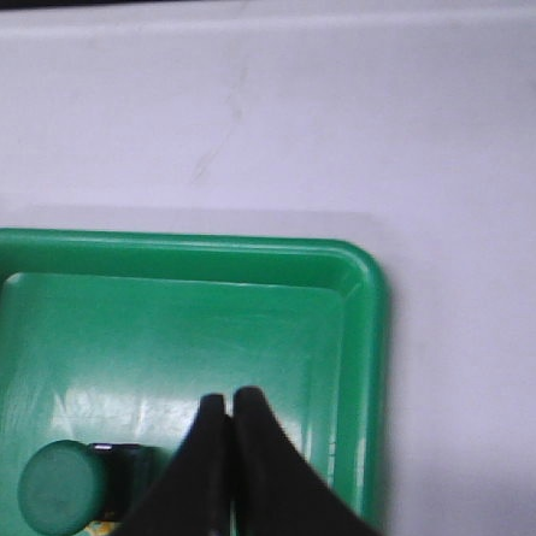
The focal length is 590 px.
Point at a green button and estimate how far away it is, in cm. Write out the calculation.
Location: (63, 484)
Edge pixels: (31, 458), (92, 520)
Size in pixels = sqrt((92 - 31)**2 + (520 - 458)**2) = 87 px
Actual size ~ 3.7 cm
Depth = focal length * actual size / size in pixels = 590 * 3.7 / 87 = 25.1 cm
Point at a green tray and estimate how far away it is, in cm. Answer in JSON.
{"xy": [89, 337], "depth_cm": 35.4}
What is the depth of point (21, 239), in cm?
35.1
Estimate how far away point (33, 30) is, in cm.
43.8
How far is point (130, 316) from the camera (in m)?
0.35
